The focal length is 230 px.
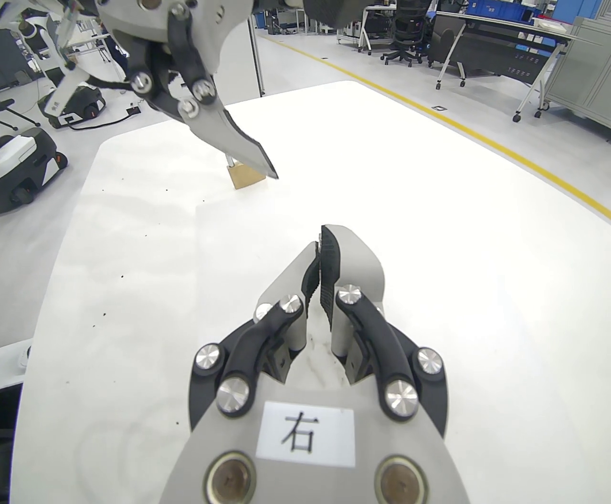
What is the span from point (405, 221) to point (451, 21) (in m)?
4.286

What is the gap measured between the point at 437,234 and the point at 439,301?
0.253ft

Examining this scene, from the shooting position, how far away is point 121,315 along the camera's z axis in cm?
19.8

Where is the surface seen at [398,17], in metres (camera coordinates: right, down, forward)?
(1.467, -3.457, 3.311)

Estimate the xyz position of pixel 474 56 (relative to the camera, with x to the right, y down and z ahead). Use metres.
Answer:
(1.881, -2.014, 2.321)

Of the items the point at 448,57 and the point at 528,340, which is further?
the point at 448,57

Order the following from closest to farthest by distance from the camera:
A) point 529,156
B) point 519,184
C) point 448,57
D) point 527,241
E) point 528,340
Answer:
1. point 528,340
2. point 527,241
3. point 519,184
4. point 529,156
5. point 448,57

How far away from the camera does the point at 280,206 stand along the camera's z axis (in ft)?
0.901

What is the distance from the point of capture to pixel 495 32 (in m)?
2.052

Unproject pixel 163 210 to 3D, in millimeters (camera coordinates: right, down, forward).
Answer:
(-185, -38, 293)

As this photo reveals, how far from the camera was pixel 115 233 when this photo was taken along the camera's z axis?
10.80 inches

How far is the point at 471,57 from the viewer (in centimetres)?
235.6

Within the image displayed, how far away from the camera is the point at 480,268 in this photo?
19.7 centimetres

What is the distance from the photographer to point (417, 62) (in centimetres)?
359.0

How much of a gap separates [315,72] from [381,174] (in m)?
3.828

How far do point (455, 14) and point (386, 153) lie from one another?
3414mm

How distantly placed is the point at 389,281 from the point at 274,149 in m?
0.279

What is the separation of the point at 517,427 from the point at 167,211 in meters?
0.382

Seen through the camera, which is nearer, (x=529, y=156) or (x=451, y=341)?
(x=451, y=341)

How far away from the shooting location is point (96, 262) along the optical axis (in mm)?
245

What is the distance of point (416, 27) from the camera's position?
3.324 m

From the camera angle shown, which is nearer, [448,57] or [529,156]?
[529,156]

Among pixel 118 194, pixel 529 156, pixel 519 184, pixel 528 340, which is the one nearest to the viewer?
pixel 528 340
